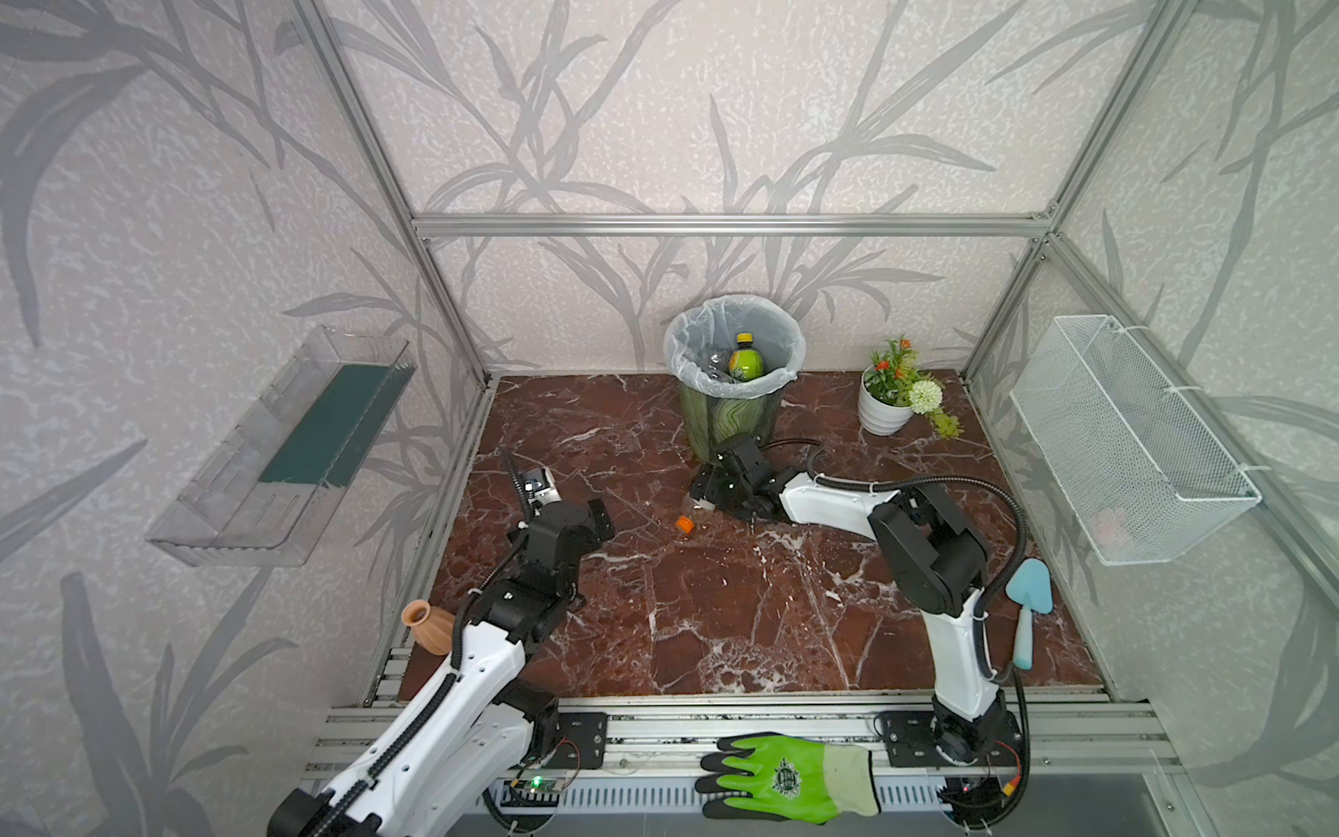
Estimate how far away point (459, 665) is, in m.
0.502
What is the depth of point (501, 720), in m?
0.620
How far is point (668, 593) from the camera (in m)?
0.897
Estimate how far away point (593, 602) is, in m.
0.888
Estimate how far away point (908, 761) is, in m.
0.734
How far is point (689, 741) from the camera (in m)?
0.761
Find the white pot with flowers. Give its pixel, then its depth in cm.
(895, 386), 102.9 cm
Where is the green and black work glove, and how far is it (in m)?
(774, 775), 0.708 m
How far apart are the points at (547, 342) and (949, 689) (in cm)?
102.3
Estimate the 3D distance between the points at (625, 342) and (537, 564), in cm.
70.4
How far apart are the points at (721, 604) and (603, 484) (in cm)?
33.9
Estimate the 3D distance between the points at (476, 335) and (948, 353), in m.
1.111
